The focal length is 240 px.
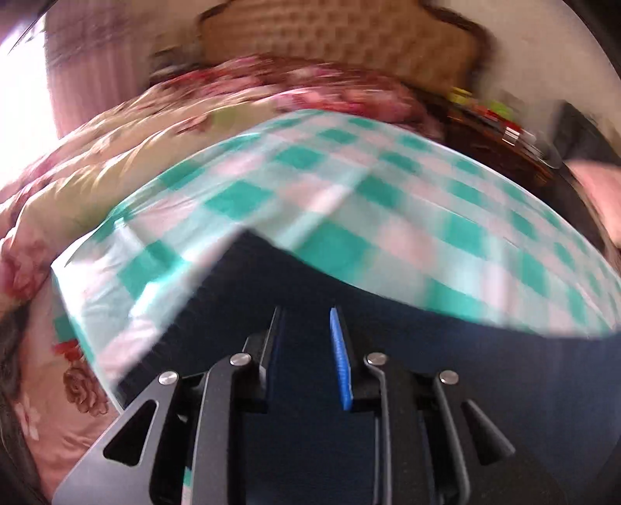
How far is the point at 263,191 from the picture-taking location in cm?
25.2

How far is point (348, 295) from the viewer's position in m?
0.178

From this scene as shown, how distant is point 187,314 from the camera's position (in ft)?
0.532

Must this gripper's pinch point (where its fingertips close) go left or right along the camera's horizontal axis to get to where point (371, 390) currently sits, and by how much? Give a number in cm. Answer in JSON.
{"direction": "right", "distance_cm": 2.0}

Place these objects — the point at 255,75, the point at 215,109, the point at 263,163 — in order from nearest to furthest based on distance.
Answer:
the point at 263,163, the point at 215,109, the point at 255,75

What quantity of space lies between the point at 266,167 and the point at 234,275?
6.31 inches

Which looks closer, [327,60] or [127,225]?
[127,225]

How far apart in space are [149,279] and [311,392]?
0.548 ft

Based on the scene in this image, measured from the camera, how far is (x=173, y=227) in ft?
0.743

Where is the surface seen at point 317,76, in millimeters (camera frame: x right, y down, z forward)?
(39, -764, 819)

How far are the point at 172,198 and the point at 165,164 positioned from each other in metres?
0.177

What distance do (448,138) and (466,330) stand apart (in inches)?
38.86

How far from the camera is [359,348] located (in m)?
0.084

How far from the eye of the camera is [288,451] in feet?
0.350

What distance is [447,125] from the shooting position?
830 millimetres

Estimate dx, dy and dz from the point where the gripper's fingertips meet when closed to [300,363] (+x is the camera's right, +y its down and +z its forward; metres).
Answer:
(-0.005, 0.036, 0.013)

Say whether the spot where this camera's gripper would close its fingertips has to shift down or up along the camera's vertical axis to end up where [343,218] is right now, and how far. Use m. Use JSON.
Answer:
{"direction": "up", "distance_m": 0.070}

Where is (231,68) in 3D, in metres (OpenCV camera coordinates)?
(-0.386, -0.932, 0.879)

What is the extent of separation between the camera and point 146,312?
0.162m

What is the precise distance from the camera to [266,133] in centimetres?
35.7

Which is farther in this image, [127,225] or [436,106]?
[436,106]

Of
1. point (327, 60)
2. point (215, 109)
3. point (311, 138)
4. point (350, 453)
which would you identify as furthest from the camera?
point (327, 60)

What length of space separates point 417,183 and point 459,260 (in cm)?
13.2

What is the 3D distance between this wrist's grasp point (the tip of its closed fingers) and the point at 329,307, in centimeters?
4.4

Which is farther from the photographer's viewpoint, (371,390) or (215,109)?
(215,109)

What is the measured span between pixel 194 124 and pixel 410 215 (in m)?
0.437

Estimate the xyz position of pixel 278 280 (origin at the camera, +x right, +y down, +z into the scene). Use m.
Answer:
(-0.023, 0.020, 0.184)
